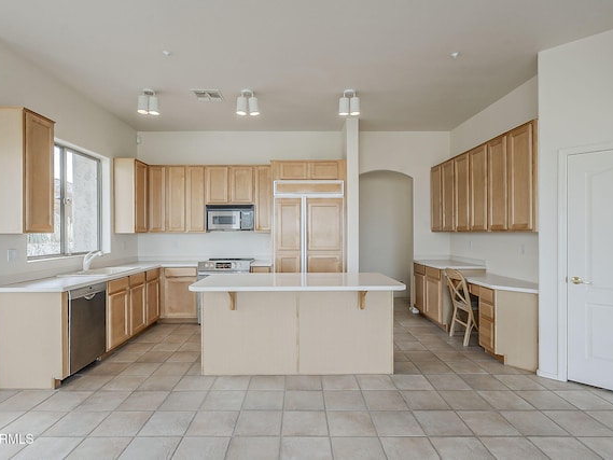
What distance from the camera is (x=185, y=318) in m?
5.14

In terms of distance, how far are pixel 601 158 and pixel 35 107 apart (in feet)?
17.0

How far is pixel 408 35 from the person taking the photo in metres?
2.92

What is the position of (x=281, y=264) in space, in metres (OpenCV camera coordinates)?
(-0.36, 0.49, 5.00)

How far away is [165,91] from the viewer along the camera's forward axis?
402cm

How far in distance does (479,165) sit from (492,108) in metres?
0.90

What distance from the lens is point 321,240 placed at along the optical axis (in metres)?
5.00

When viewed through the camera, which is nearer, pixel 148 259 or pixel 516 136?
pixel 516 136

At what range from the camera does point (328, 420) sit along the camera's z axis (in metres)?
2.49

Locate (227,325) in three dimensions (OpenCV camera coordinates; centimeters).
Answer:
(-74, 91, 328)

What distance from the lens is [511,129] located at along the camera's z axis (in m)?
3.92

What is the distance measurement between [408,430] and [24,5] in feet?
13.3

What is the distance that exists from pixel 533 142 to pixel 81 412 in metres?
4.53

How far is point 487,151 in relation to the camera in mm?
4119

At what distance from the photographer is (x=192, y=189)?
17.5 feet

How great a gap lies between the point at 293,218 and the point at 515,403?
10.7ft

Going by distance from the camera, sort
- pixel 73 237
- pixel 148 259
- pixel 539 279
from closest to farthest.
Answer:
pixel 539 279, pixel 73 237, pixel 148 259

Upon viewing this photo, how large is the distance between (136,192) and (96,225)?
683mm

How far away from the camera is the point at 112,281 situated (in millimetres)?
3799

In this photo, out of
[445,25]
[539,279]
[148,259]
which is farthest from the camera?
[148,259]

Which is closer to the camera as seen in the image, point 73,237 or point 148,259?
point 73,237

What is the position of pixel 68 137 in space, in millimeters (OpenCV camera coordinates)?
(-2671, -1039, 3870)

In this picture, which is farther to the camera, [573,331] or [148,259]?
[148,259]
